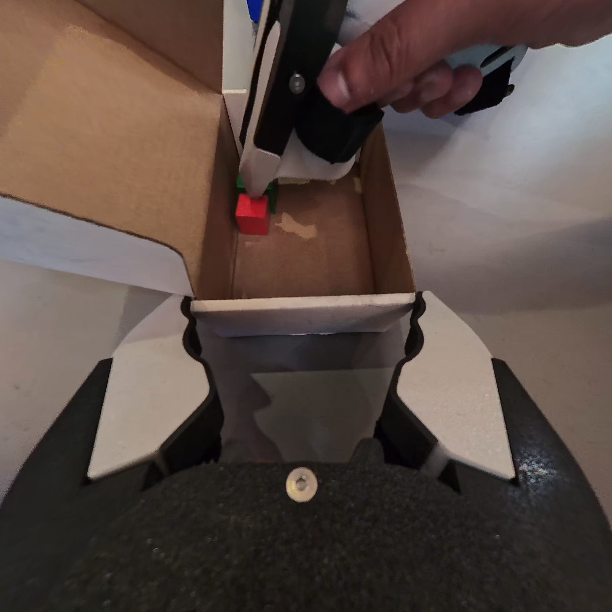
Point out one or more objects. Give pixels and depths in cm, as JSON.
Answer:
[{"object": "red cube", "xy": [252, 213], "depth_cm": 17.4}, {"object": "pale bench", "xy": [513, 265], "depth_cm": 18.9}, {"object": "green cube", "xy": [273, 195], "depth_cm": 18.9}, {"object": "mailer box", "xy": [384, 238], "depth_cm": 16.2}]

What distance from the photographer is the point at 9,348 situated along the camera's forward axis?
0.520ft

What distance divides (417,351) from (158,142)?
0.503ft

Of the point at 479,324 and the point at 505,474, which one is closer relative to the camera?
the point at 505,474

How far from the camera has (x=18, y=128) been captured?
9.4 centimetres

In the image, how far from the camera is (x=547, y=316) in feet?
0.570

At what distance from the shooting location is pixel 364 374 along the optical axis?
0.157 meters

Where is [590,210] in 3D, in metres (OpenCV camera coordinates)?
(0.232, -0.078, 0.209)

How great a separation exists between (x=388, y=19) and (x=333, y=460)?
0.193 meters

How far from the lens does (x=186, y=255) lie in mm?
119

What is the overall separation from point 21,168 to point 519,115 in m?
0.376

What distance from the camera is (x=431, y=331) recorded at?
0.093 metres

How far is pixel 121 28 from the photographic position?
0.135 metres

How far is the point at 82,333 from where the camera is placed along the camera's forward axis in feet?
0.535

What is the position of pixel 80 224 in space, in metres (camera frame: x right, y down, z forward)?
(-0.066, -0.024, 0.075)

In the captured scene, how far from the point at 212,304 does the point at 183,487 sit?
0.076 metres

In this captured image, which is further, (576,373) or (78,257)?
(576,373)

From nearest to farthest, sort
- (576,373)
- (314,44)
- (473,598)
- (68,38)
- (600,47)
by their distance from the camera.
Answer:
(473,598) < (314,44) < (68,38) < (576,373) < (600,47)
